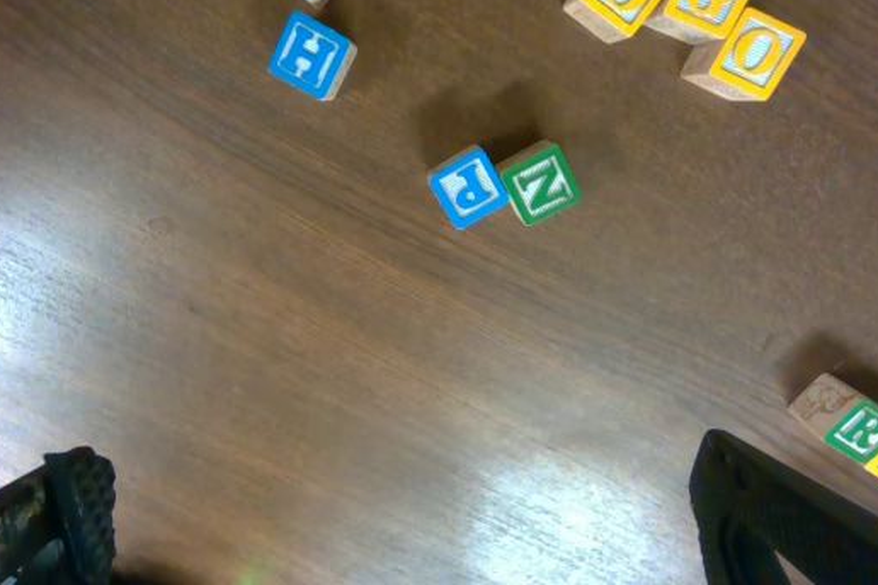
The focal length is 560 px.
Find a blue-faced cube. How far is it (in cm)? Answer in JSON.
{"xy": [313, 51], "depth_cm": 25.4}
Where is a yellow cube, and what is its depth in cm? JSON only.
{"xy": [737, 67], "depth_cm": 24.2}
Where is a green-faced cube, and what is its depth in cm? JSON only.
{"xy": [538, 176], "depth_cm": 26.4}
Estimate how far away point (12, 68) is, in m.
0.296
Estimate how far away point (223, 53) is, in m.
0.286
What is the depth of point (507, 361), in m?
0.328
